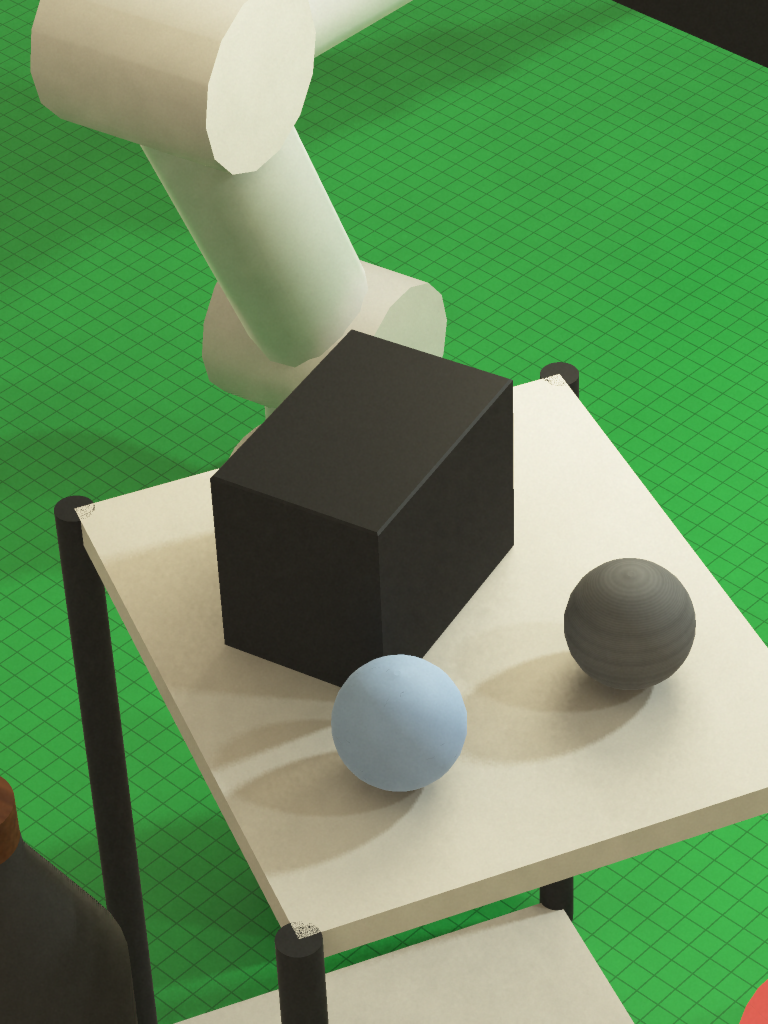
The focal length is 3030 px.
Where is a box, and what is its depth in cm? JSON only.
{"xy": [364, 509], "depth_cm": 95.3}
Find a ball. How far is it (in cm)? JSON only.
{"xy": [629, 624], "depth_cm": 96.3}
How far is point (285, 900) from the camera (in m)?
0.925
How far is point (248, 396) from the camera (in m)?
1.454
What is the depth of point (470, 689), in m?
0.995
